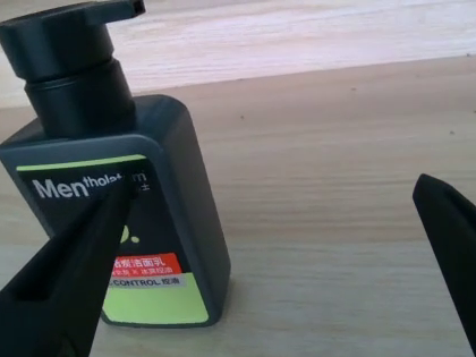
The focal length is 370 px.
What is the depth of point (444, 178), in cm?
22.9
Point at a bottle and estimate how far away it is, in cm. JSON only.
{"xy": [104, 136], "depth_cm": 12.0}
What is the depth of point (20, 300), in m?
0.08
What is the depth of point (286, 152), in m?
0.29
